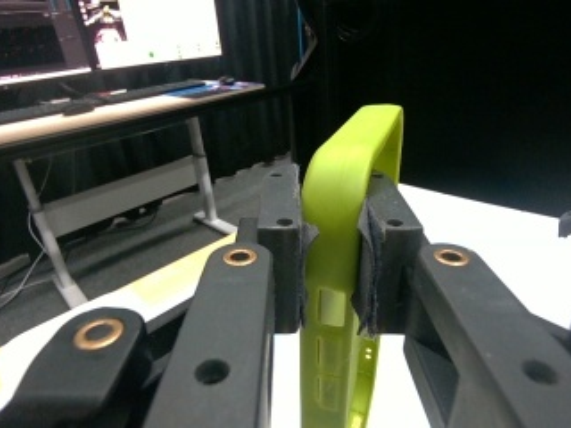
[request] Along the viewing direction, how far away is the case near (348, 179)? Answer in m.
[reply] Approx. 0.097 meters.
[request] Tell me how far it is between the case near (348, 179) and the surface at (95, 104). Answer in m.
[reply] Approx. 1.558 meters.
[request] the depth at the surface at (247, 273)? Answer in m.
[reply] Approx. 0.073 meters.
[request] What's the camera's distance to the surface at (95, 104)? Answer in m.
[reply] Approx. 1.429 meters.
